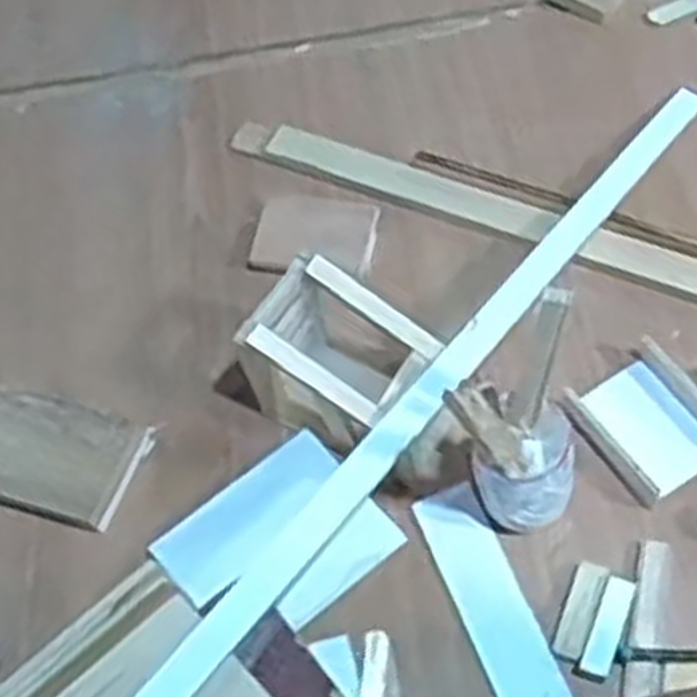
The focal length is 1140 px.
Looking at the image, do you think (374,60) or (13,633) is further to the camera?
(374,60)

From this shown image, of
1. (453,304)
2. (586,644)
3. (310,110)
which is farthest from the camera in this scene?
(310,110)

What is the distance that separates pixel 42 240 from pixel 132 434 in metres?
0.21

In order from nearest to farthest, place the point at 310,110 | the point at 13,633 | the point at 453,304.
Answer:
the point at 13,633, the point at 453,304, the point at 310,110

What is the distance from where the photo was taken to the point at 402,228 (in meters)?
0.89

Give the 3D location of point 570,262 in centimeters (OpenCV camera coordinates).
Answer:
(16.8, -6.5, 84.3)

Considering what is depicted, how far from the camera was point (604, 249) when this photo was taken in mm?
842

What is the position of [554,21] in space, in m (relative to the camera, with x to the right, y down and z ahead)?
(0.181, -0.286, 0.980)

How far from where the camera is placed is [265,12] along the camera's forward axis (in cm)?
103.8

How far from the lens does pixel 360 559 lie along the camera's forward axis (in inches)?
29.20

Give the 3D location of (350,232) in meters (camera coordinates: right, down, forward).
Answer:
(0.004, -0.090, 0.894)

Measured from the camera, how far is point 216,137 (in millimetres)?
969

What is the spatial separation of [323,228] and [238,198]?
0.08 metres

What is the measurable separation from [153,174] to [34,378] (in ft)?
0.64

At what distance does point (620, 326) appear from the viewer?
81.9cm

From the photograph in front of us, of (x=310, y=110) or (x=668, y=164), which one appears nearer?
(x=668, y=164)

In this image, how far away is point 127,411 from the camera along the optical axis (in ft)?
2.78

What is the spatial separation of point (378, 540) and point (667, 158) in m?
0.38

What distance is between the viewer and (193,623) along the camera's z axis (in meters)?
0.66

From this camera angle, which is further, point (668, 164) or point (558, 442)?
point (668, 164)

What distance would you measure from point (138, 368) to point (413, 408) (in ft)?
0.75

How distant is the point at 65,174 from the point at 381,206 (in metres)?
0.27

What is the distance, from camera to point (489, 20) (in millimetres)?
996
